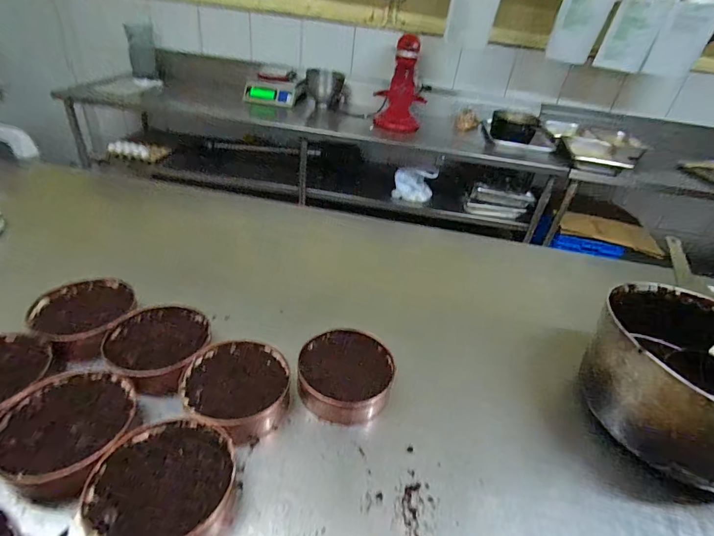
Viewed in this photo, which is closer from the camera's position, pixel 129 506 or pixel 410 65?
pixel 129 506

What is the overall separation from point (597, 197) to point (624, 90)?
70.7 cm

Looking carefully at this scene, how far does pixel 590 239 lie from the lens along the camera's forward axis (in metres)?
1.970

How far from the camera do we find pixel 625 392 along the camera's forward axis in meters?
0.541

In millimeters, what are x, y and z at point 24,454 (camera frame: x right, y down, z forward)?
(-392, 220, 452)

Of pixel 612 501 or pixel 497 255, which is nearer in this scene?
pixel 612 501

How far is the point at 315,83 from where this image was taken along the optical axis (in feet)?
6.981

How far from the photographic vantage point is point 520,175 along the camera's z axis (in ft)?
6.347

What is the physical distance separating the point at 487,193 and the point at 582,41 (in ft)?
2.624

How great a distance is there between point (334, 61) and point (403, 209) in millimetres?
1052

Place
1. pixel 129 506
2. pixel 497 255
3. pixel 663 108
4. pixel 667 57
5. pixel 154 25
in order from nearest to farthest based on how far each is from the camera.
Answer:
pixel 129 506 < pixel 497 255 < pixel 667 57 < pixel 663 108 < pixel 154 25

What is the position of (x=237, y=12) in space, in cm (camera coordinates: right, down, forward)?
(-71.3, -152.5, 228.7)

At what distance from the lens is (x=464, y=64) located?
2.170m

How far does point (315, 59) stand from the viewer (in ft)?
7.853

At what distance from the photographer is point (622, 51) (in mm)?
1794

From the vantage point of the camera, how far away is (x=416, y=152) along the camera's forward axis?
2.040 m

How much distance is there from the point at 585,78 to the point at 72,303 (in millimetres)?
2542

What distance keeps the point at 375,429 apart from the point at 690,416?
1.297 feet

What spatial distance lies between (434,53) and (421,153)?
0.555 m

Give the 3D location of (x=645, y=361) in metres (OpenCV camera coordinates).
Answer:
(0.380, 0.123, 0.506)

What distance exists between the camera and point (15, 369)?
57.6 centimetres

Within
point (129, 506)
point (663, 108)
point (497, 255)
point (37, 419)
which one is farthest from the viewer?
point (663, 108)

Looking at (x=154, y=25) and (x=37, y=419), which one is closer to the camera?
(x=37, y=419)
